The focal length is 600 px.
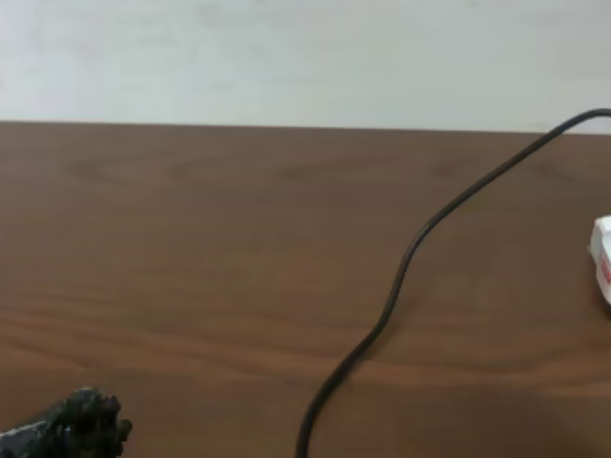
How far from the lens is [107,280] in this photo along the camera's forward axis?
42.6cm

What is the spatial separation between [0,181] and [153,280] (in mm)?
237

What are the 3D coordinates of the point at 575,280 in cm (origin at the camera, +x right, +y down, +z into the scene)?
(18.0, 3.5, 37.9)

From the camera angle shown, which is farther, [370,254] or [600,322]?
[370,254]

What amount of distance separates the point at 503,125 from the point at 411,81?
0.345 feet

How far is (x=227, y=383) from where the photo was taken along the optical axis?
0.334 metres

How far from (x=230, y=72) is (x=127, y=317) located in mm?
309

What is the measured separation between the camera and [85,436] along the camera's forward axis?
0.091 metres

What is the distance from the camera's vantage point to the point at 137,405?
327mm

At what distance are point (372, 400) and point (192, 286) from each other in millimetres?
157

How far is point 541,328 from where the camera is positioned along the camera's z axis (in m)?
0.344

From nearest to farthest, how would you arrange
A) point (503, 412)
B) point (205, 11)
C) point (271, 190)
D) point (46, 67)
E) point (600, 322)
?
1. point (503, 412)
2. point (600, 322)
3. point (271, 190)
4. point (205, 11)
5. point (46, 67)

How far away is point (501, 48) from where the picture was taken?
548mm

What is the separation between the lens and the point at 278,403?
12.49 inches

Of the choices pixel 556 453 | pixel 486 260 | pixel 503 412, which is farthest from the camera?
pixel 486 260

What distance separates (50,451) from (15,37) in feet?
2.133

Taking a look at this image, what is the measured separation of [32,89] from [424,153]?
1.369ft

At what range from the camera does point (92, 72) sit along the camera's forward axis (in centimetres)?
64.4

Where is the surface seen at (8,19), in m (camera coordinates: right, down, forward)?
(-0.289, -0.207, 0.632)

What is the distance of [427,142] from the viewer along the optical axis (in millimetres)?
582

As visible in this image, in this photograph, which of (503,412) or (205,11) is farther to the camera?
(205,11)

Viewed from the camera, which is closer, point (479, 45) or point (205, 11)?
point (479, 45)

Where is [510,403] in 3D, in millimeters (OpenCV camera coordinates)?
(107, 91, 299)
